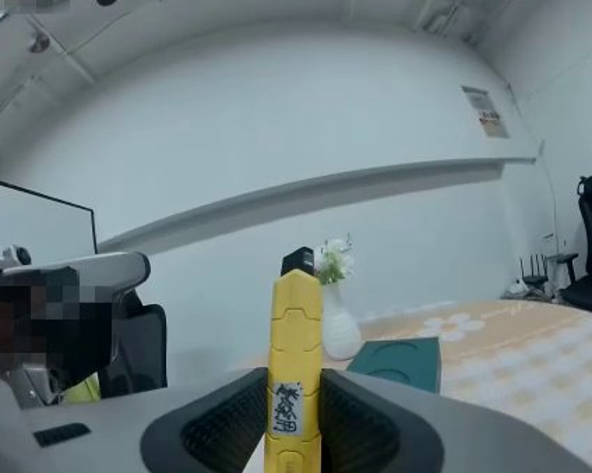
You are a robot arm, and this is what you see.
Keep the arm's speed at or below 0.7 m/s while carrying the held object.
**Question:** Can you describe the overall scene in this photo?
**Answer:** A gripper holds a long upright object in front of a table in a white-walled room. A vase of flowers and a box sit on the table, and office chairs can be seen to the sides. Part of another mechanical device is visible on the left.

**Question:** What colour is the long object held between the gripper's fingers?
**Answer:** Yellow

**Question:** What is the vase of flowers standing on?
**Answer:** The vase is standing on the table with the checked and floral cover.

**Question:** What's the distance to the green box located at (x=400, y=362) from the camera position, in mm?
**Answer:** 282 mm

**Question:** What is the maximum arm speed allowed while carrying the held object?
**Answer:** The maximum allowed arm speed is 0.7 m/s.

